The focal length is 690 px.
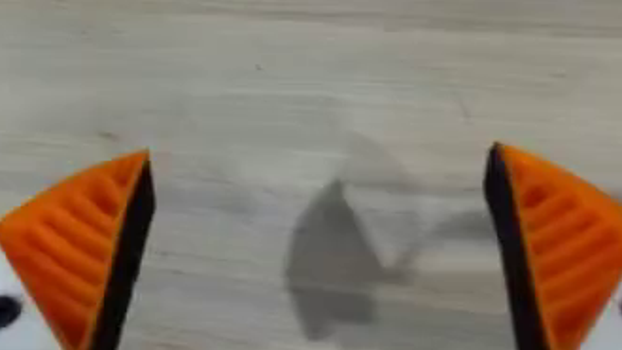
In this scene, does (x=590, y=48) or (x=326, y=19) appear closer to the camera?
(x=590, y=48)

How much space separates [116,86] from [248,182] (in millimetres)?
100

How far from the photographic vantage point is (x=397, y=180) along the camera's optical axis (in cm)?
37.2

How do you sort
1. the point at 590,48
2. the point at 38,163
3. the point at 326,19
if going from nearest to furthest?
the point at 590,48
the point at 326,19
the point at 38,163

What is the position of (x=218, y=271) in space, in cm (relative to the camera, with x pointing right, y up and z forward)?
(-5.2, -5.3, 38.8)

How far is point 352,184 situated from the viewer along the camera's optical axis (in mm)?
376

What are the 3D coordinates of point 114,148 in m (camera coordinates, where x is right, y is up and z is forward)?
(-0.115, 0.016, 0.403)

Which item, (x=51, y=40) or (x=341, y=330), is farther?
(x=51, y=40)

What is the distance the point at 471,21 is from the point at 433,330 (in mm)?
164

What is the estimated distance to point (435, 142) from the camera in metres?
0.369

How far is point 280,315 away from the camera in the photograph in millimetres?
380

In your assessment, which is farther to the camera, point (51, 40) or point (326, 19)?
point (51, 40)

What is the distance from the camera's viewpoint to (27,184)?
1.356 ft

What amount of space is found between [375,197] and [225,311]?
0.103 metres

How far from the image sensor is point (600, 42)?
0.356 m

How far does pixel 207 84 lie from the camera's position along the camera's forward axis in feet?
1.295

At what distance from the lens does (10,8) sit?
0.421 m

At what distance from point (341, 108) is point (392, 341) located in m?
0.126

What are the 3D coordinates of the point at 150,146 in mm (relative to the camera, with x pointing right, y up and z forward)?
(-93, 17, 399)

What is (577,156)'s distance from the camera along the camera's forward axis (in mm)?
355

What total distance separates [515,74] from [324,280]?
0.149 metres

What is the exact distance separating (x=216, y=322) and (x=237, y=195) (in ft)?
0.231

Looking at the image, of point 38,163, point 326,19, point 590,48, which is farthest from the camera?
point 38,163
